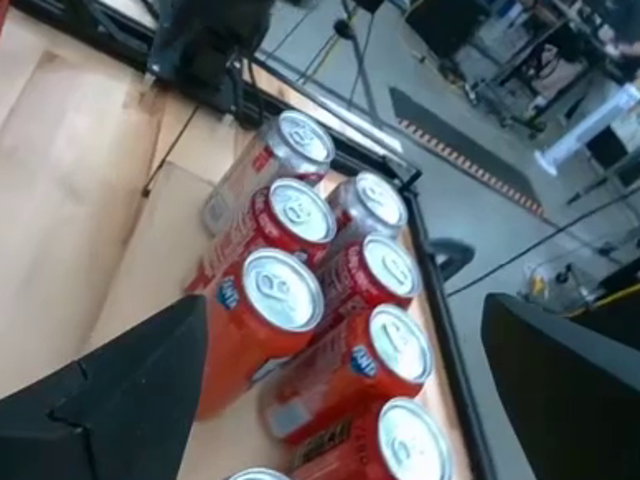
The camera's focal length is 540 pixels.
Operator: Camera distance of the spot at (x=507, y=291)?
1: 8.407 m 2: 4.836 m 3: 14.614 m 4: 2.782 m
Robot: 4
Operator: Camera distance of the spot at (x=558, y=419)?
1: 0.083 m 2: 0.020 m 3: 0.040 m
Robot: 1
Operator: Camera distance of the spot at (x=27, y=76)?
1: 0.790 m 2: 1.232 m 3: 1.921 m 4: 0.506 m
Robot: 4
